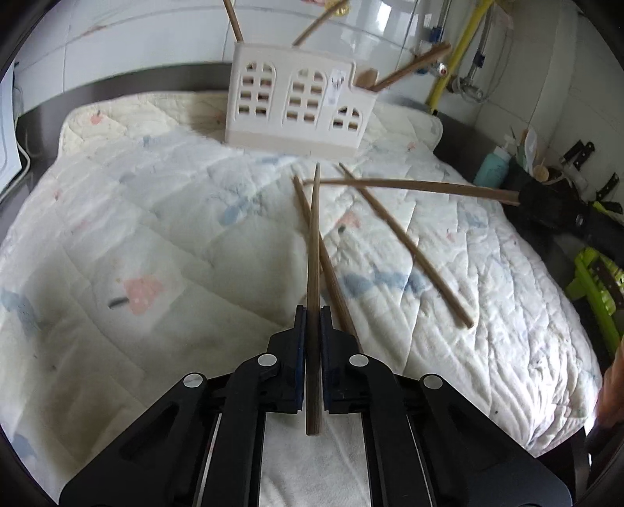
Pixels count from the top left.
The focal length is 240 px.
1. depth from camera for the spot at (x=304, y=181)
242 millimeters
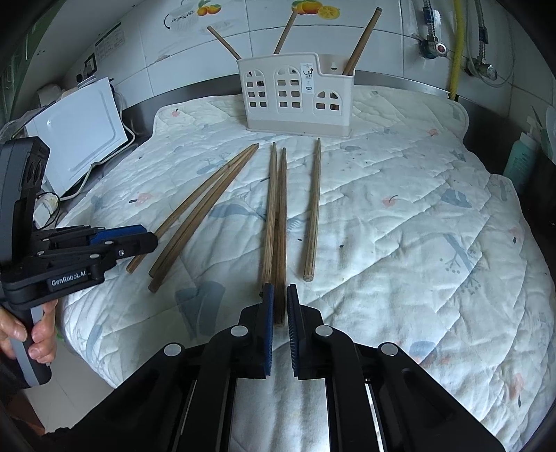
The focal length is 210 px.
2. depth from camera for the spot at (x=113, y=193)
269 millimeters
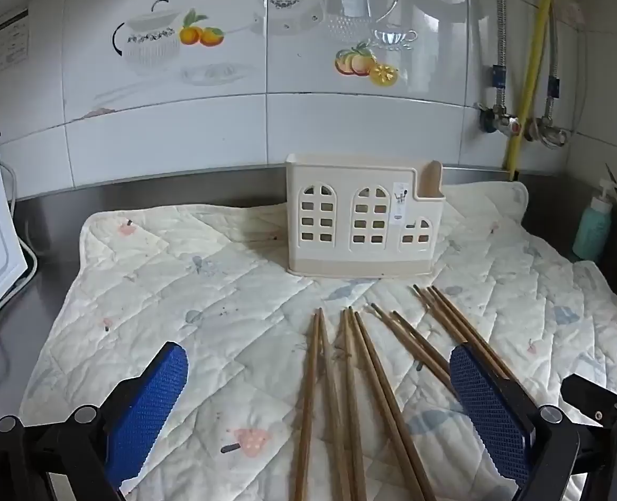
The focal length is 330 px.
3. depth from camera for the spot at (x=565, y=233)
554 millimeters
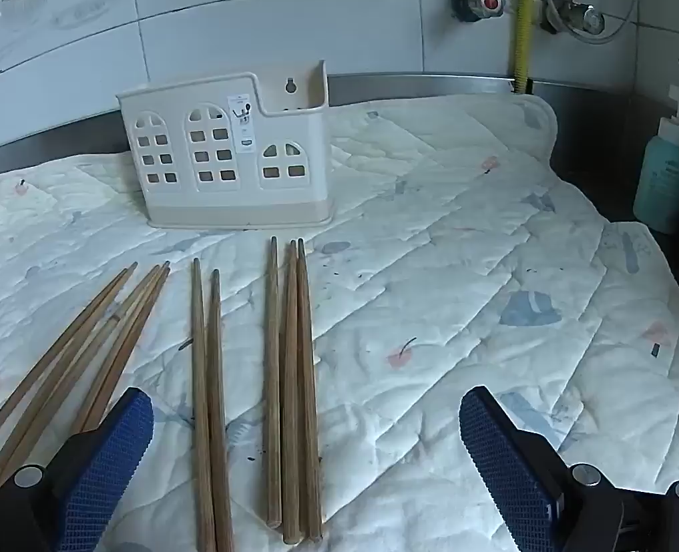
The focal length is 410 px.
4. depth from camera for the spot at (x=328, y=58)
426 millimeters
